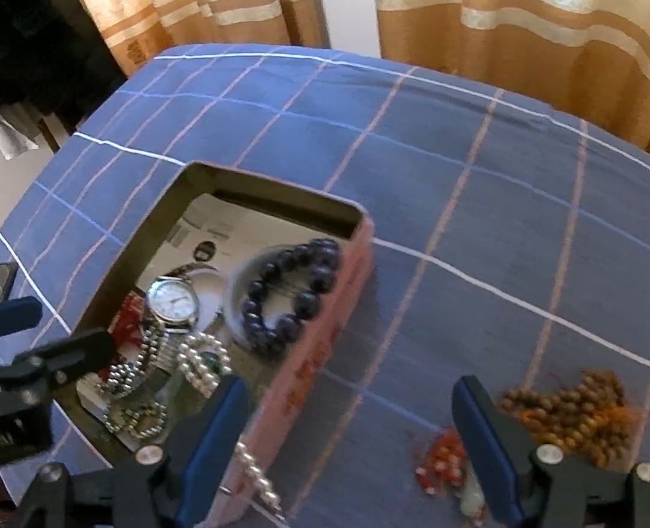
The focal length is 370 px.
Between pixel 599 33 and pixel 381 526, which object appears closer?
pixel 381 526

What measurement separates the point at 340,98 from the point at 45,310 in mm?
346

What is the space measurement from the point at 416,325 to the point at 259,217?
0.136m

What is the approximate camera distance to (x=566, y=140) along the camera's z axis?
0.253 metres

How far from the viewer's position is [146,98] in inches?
16.52

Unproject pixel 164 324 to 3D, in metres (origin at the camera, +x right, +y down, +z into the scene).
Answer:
(-0.105, 0.038, 0.221)

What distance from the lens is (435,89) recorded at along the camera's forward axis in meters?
0.303

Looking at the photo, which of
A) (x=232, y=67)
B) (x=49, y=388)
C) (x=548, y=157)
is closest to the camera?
(x=49, y=388)

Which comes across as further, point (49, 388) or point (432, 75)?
point (432, 75)

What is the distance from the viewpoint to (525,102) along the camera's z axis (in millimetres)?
282

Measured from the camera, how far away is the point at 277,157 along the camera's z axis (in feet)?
0.989

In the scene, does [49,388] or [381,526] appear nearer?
[49,388]

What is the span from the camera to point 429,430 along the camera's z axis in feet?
0.589

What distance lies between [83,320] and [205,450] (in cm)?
19.1

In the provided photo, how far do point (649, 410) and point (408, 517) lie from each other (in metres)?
0.166

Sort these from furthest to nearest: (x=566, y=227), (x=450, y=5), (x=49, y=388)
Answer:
(x=450, y=5)
(x=566, y=227)
(x=49, y=388)

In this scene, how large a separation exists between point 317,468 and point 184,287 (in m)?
0.149

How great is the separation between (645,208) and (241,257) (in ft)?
1.062

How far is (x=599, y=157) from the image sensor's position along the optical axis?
0.790 ft

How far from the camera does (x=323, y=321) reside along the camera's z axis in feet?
0.620

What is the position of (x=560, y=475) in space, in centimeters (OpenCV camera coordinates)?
(5.0, 4.4, 5.7)

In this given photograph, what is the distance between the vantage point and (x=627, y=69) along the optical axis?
0.416m

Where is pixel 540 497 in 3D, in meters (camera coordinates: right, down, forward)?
(0.045, 0.049, 0.056)
